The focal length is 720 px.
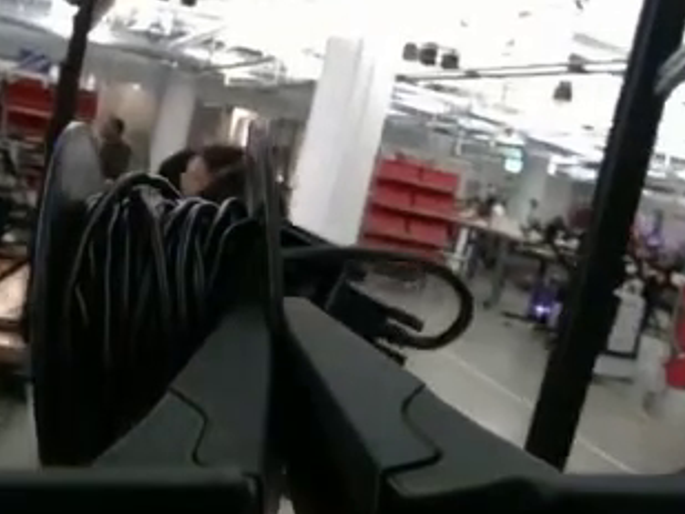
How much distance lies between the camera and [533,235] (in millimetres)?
5802

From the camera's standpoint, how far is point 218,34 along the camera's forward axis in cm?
544.5

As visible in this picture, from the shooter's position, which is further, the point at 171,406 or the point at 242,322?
the point at 242,322

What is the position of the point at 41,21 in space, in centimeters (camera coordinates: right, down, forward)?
(-216.5, -170.5, 479.5)

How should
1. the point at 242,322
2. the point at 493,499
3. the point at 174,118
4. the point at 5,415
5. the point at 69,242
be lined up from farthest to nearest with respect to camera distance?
the point at 174,118
the point at 5,415
the point at 69,242
the point at 242,322
the point at 493,499

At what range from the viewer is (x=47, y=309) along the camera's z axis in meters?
0.109

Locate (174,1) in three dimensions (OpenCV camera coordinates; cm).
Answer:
(-130.4, -199.7, 534.5)

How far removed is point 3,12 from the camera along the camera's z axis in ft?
15.547

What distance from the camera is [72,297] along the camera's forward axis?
11.1cm

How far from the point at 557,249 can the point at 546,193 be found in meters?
0.429

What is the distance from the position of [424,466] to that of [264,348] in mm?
28

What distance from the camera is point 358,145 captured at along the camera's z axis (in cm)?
541.7

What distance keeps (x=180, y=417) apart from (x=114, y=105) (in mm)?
5789

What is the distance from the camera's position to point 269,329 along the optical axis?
3.63 inches

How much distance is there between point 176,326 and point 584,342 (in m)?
0.692

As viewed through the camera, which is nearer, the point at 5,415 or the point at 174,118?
the point at 5,415

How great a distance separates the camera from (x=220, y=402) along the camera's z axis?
2.77 inches
